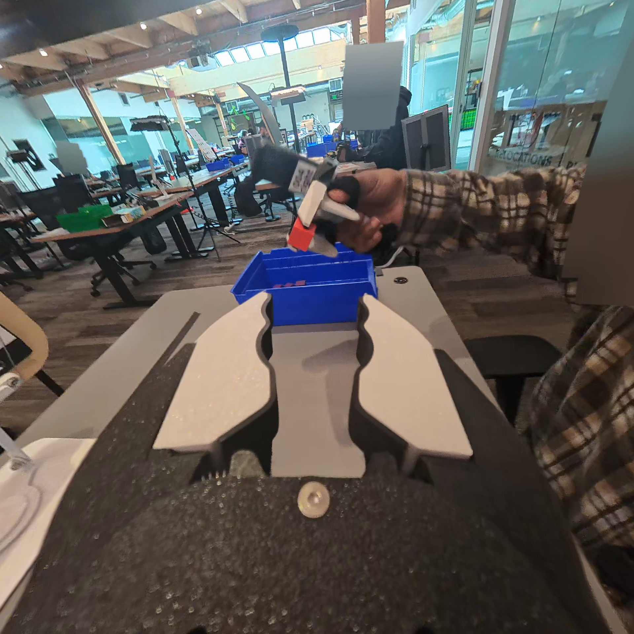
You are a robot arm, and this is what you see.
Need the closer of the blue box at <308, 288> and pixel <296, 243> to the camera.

pixel <296, 243>

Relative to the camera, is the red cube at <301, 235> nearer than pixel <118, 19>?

yes

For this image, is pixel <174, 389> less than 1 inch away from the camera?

no

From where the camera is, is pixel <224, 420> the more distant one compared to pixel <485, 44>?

no

